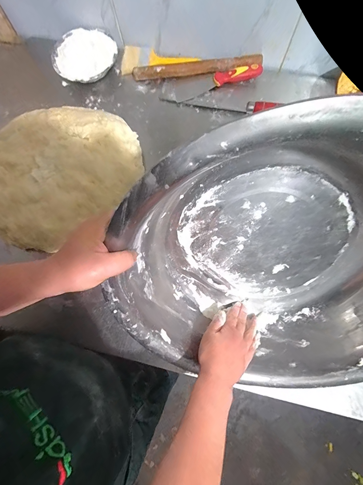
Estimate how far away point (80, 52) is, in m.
0.548
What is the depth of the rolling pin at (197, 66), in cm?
55.7
